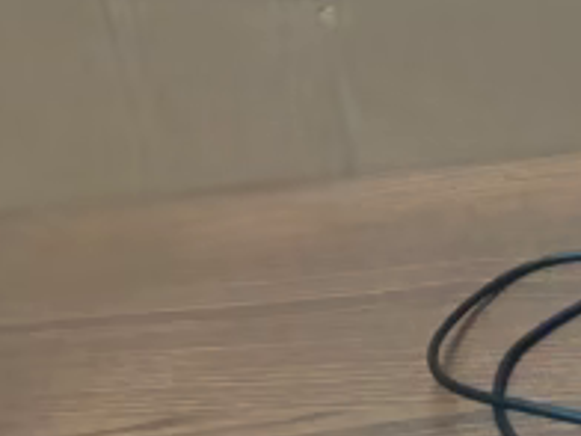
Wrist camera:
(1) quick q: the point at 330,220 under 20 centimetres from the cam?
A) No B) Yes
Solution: A
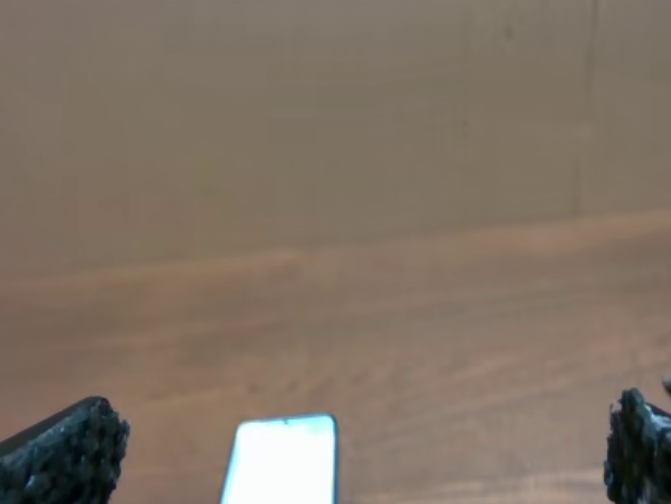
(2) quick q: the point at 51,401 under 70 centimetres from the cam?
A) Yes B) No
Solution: A
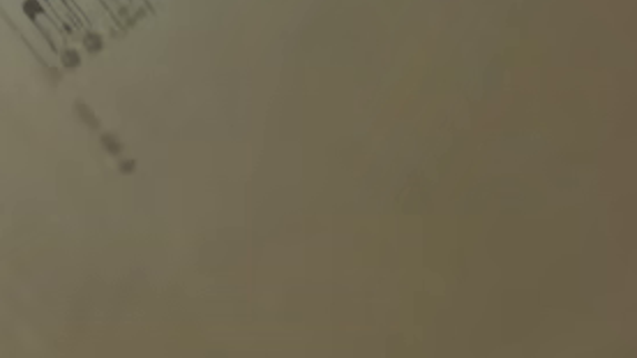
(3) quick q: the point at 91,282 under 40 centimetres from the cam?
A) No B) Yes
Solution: A
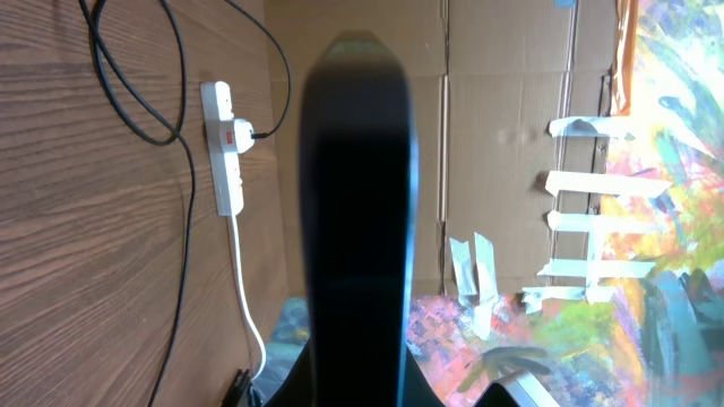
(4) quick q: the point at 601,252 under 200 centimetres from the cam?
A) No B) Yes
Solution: B
